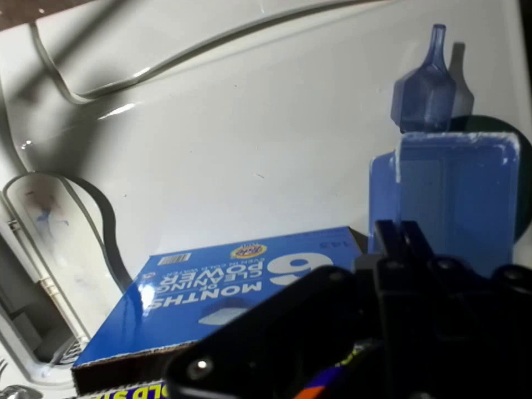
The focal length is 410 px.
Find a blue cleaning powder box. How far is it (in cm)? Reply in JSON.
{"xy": [197, 287], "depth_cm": 46.1}
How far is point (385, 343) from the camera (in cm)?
8.7
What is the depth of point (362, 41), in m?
0.534
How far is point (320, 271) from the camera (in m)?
0.123
